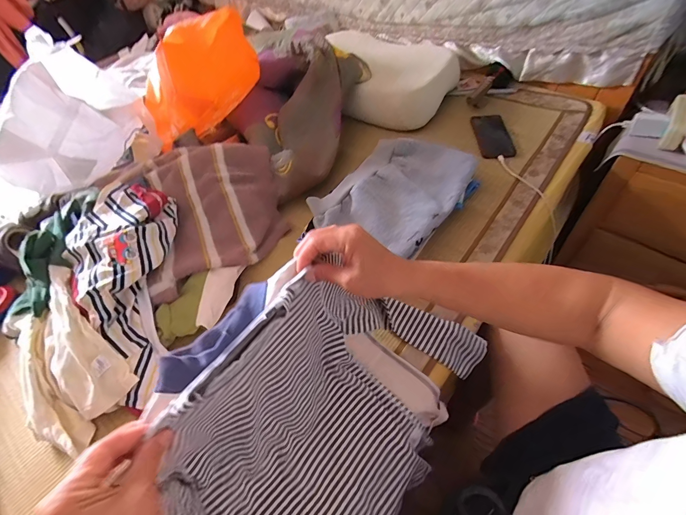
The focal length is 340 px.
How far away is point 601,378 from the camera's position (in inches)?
19.36

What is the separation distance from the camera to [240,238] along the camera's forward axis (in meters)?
0.649

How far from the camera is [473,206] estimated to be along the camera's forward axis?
715mm

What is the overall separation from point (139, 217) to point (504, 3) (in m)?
1.074

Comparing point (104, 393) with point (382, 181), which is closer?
point (104, 393)

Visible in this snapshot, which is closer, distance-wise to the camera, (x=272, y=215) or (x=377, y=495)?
(x=377, y=495)

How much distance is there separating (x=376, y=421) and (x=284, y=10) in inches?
58.92

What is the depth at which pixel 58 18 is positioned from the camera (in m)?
1.424

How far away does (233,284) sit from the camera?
60.3 centimetres

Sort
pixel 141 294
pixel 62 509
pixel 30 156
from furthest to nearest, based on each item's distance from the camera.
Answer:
pixel 30 156
pixel 141 294
pixel 62 509

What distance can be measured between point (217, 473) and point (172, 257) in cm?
35.2

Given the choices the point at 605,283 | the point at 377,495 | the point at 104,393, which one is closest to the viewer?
the point at 605,283

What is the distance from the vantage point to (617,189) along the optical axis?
780 millimetres

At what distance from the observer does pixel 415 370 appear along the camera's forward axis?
519mm

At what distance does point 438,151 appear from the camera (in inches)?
29.41

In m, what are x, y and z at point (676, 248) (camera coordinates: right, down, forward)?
(0.756, -0.020, 0.768)

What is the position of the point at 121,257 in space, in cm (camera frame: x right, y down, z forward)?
(-34.6, 0.0, 53.0)

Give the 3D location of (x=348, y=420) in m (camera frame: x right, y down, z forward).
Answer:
(0.008, 0.220, 0.459)

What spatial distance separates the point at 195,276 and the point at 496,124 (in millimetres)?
867

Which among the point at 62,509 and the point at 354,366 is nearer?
the point at 62,509

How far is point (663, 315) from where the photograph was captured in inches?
12.36

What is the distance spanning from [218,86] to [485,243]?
695mm

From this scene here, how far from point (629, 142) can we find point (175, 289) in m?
0.994
